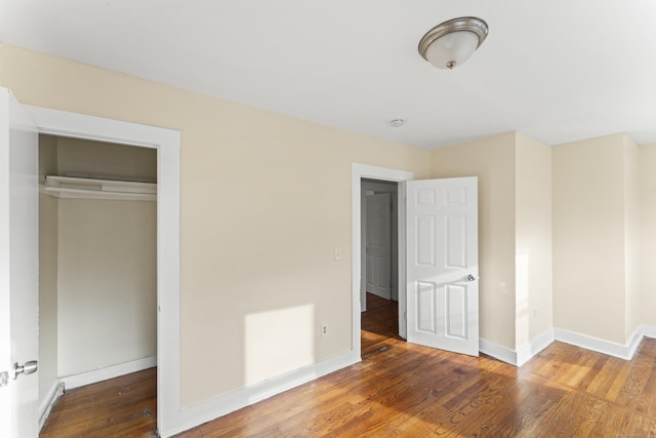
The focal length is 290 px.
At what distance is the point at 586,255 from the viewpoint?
331 cm

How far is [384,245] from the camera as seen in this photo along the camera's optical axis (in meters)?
5.53

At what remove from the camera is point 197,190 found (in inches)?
83.1

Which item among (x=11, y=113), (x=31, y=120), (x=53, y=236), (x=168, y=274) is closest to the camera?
(x=11, y=113)

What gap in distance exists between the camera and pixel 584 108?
2406mm

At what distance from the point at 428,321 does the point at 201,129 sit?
10.2 feet

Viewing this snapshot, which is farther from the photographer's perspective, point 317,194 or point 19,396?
point 317,194

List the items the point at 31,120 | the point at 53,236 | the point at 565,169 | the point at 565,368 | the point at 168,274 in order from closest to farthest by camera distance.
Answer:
the point at 31,120, the point at 168,274, the point at 53,236, the point at 565,368, the point at 565,169

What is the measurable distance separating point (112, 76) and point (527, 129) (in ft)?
11.8

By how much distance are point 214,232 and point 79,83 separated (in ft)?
3.95

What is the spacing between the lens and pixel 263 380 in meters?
2.39

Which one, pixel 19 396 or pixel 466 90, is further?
pixel 466 90

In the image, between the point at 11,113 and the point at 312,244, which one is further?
the point at 312,244

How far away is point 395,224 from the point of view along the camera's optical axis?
5395 millimetres

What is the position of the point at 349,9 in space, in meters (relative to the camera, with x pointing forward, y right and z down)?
(1.28, 0.09, -0.94)

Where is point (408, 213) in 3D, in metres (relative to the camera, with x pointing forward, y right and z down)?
(3.54, 0.99, -0.06)

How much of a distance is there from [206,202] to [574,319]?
4242 mm

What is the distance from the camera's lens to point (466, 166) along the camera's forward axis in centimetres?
337

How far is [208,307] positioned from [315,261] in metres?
1.01

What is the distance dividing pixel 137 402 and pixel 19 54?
8.21 ft

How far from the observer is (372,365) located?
2.93 metres

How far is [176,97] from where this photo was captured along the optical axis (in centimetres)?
205

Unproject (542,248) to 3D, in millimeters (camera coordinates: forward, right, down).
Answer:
(3377, 2530, 350)
